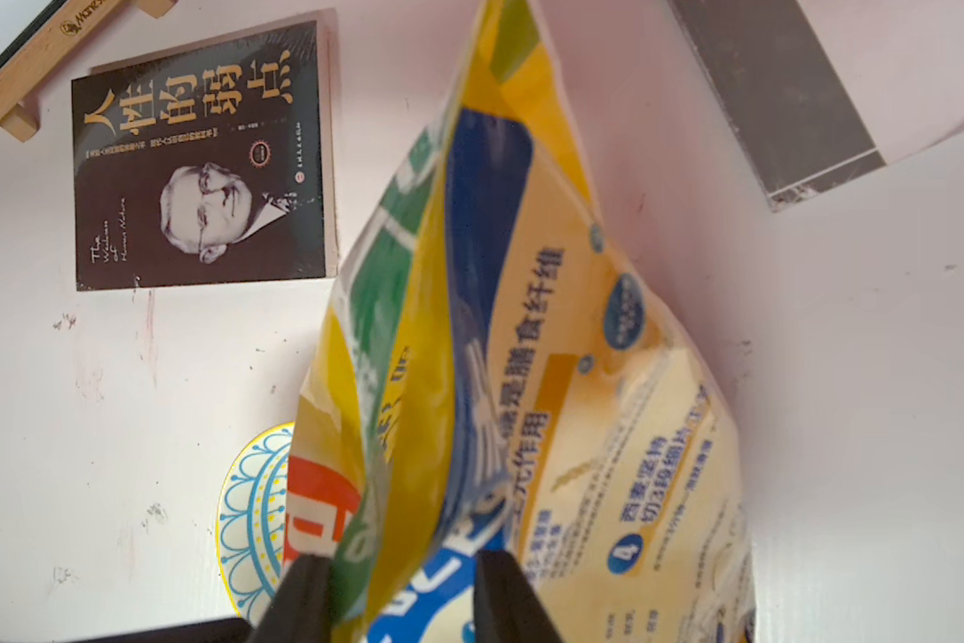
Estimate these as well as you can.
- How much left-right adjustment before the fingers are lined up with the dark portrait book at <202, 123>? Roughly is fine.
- Left 13 centimeters
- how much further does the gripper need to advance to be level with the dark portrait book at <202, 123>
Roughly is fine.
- ~32 centimeters
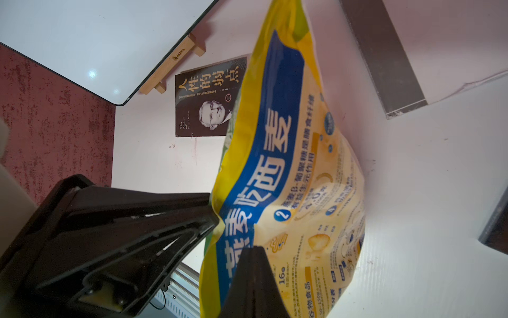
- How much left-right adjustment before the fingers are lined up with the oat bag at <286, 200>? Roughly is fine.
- Right 2 centimeters
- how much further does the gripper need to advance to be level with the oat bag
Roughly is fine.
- ~3 centimeters
